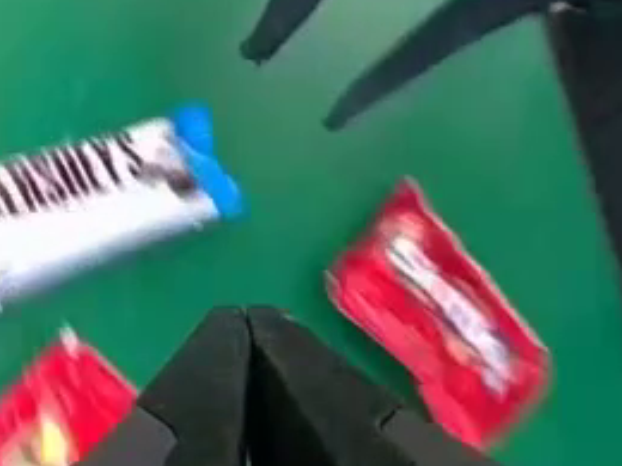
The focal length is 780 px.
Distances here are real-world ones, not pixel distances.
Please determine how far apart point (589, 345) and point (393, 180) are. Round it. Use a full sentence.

Measured in 3D, the distance from point (589, 345) to point (393, 180) is 4 inches.

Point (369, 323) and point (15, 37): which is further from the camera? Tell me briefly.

For point (369, 323) versus point (15, 37), the deeper object is point (369, 323).

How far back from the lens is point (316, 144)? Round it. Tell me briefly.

The picture puts point (316, 144) at a depth of 10 inches.

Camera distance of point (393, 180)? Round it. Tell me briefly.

From the lens, point (393, 180) is about 11 inches away.

